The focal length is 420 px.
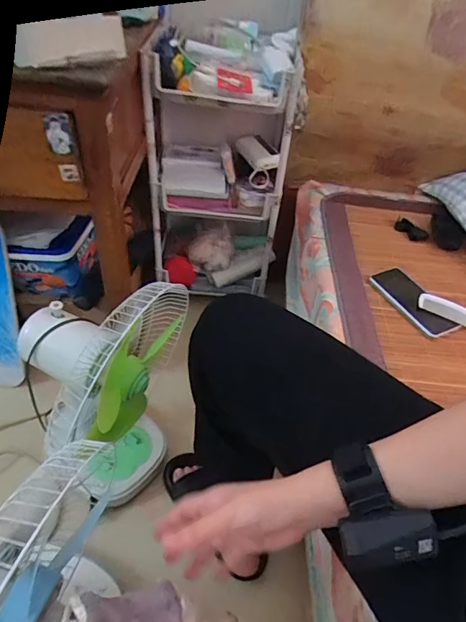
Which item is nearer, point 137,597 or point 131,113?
point 137,597

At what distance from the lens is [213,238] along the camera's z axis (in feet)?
3.50

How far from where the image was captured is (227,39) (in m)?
0.83

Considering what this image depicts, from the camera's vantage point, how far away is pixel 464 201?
931 millimetres

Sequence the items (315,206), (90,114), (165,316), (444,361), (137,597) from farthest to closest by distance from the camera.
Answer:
(315,206)
(165,316)
(444,361)
(90,114)
(137,597)

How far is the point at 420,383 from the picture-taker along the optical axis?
621 mm

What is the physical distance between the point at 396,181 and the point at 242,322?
2.646 ft

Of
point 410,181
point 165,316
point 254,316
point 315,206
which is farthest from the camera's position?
point 410,181

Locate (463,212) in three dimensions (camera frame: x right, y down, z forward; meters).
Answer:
(0.505, -0.215, 0.922)

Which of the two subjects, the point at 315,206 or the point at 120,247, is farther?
the point at 315,206

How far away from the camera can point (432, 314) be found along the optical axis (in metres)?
0.72

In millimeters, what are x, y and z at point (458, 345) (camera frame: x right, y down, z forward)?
(370, 56, 690)

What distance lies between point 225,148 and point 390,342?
56.4cm

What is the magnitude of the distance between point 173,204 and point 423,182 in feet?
2.14

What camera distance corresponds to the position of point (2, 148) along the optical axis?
616 mm

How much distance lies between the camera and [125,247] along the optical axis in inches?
30.01

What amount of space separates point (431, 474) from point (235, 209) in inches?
29.02

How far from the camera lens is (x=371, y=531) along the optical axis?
316 millimetres

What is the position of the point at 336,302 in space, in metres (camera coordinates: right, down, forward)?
(0.178, -0.014, 0.726)

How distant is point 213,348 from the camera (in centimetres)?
53.4

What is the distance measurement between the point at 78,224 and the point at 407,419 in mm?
654

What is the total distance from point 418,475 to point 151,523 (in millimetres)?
582

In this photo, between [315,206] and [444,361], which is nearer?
[444,361]
